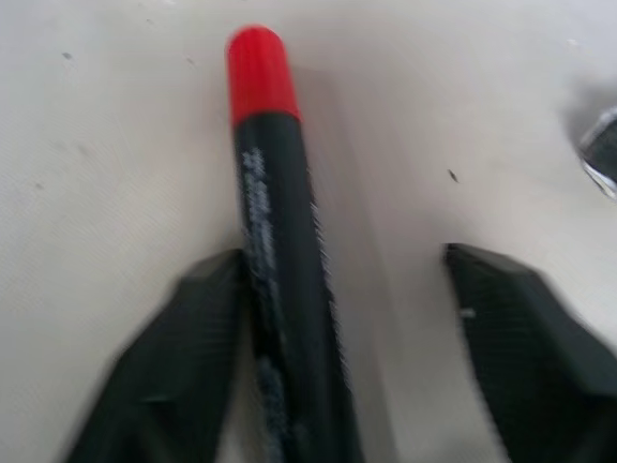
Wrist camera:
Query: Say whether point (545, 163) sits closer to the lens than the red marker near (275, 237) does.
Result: no
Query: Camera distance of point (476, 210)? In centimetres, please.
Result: 10.5
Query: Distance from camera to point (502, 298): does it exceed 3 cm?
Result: yes
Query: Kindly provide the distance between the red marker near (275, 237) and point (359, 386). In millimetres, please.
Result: 36
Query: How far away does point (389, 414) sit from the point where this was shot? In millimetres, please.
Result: 87
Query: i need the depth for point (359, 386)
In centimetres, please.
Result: 9.0
